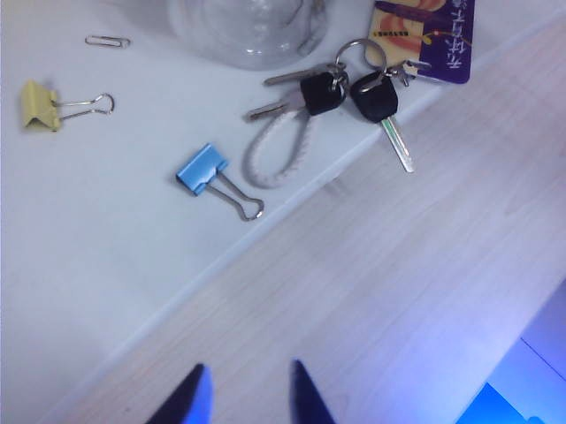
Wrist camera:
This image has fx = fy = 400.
If this photo were rotated 180 degrees, would the paper clip at [109, 41] end up to the left or right of the blue binder clip at [201, 169]?

Right.

After rotating this photo by 360 degrees, is the paper clip at [109, 41] to the left or right of the blue binder clip at [201, 169]?

Left.

